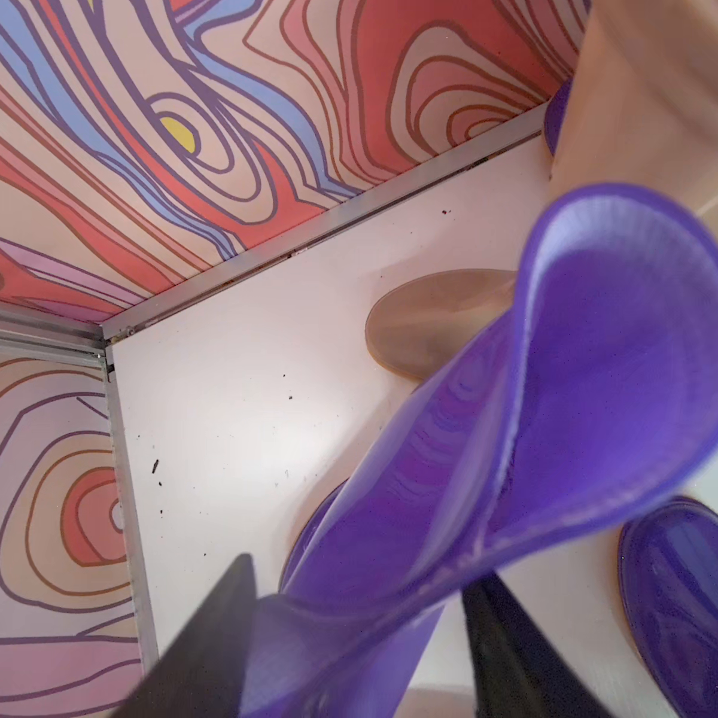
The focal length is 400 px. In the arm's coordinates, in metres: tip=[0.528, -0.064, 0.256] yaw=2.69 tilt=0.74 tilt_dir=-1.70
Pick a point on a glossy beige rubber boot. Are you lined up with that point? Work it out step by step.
Glossy beige rubber boot: pixel (435, 312)
Where the gripper would land if it went straight down: (442, 488)
Error right in the picture ≈ 0.006 m
Error up in the picture ≈ 0.118 m
Picture right, in the arm's axes = (cos(yaw), sin(yaw)) = (cos(2.69), sin(2.69)) = (-0.900, 0.436)
Picture up, in the arm's axes = (-sin(yaw), cos(yaw)) = (-0.436, -0.900)
Move = error right × picture right + error up × picture up = 0.006 × (-0.900, 0.436) + 0.118 × (-0.436, -0.900) = (-0.057, -0.104) m
Goal = tip + move = (0.528, -0.064) + (-0.057, -0.104) = (0.471, -0.168) m
Length of the move = √((-0.057)² + (-0.104)²) = 0.119 m
Lined up (within 0.02 m)? 0.119 ≥ 0.02, so no
